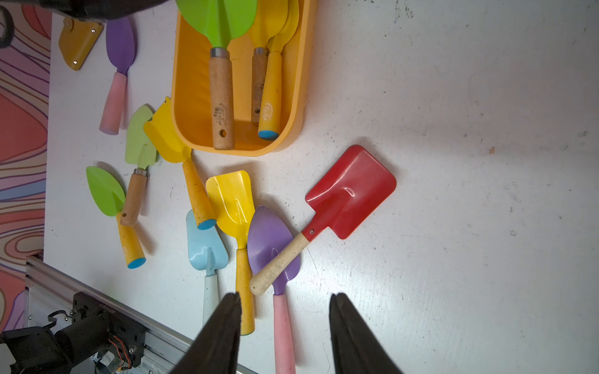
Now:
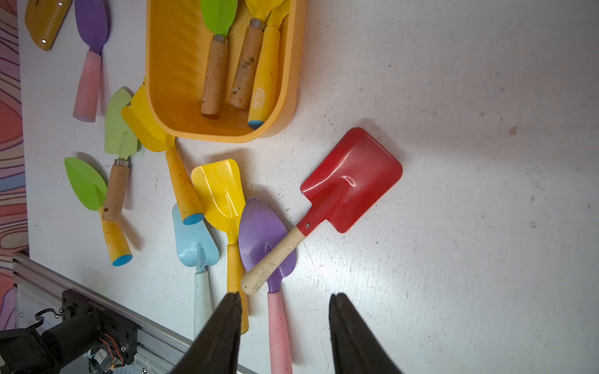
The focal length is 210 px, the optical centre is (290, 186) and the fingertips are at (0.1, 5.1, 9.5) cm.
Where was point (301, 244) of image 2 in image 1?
[305, 249]
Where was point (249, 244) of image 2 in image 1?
[256, 248]
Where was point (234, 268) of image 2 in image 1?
[243, 271]
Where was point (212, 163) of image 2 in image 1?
[225, 174]
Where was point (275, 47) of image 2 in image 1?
[279, 69]
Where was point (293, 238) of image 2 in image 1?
[298, 243]
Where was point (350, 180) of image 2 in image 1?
[350, 191]
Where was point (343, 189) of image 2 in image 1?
[343, 198]
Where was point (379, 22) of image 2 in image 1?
[375, 56]
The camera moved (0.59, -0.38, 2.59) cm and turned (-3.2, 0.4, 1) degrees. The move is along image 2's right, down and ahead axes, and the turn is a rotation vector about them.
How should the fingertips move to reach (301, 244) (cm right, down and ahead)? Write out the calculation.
Match in image 1: (305, 249)
Lens distortion: small
Corrected for the turn = (305, 249) rotated by (3.2, -0.4, -1) degrees = (304, 236)
Parallax in y = 236 - 244 = -8 px, too small to triangulate
Depth ~ 25.5 cm
Right of the camera ~ 1.4 cm
Down from the camera ~ 6.5 cm
Offset = (right, down, depth) - fingertips = (1.4, 6.5, 25.5) - (0.1, 5.1, 9.5) = (1.3, 1.4, 16.0) cm
Would closing now pinch that exact spot? no
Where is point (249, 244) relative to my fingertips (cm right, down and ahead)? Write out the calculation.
Match in image 1: (256, 248)
Lens distortion: small
Corrected for the turn = (256, 248) rotated by (3.2, -0.4, -1) degrees = (256, 236)
Parallax in y = 236 - 244 = -8 px, too small to triangulate
Depth ~ 26.6 cm
Right of the camera ~ -5.2 cm
Down from the camera ~ 6.8 cm
Offset = (right, down, depth) - fingertips = (-5.2, 6.8, 26.6) - (0.1, 5.1, 9.5) = (-5.3, 1.7, 17.1) cm
Would closing now pinch that exact spot? no
